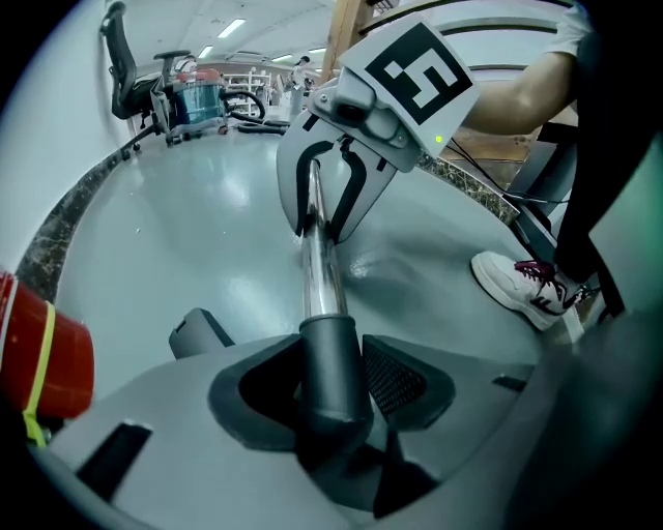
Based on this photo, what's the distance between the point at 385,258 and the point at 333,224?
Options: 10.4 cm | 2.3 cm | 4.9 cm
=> 10.4 cm
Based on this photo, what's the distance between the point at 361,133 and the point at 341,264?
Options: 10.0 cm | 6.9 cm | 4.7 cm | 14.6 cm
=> 14.6 cm
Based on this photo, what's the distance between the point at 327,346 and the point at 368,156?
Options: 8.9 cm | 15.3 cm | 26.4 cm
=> 15.3 cm
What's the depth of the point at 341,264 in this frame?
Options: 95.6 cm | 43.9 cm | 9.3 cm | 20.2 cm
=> 20.2 cm
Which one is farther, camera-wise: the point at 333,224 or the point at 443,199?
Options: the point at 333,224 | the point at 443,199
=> the point at 443,199
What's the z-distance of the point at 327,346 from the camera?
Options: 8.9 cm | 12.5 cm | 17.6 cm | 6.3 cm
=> 8.9 cm
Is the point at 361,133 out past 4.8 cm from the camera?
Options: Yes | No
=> Yes
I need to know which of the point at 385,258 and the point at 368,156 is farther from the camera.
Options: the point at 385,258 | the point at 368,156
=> the point at 385,258
